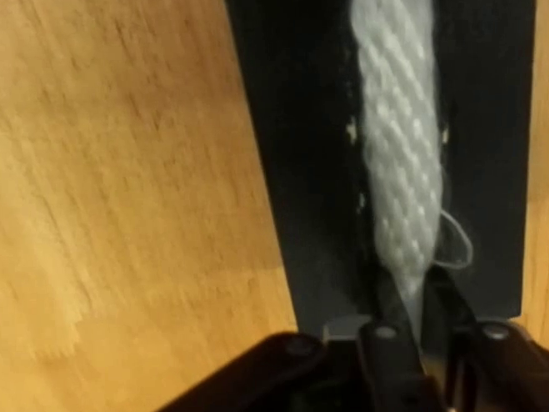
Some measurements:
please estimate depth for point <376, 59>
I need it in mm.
142 millimetres

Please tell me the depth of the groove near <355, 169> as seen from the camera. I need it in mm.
155 millimetres

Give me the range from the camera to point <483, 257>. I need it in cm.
17.1 centimetres

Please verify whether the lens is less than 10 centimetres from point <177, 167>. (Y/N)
N

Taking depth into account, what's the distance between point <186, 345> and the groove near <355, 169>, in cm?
13.3 centimetres

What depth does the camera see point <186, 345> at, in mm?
254 millimetres

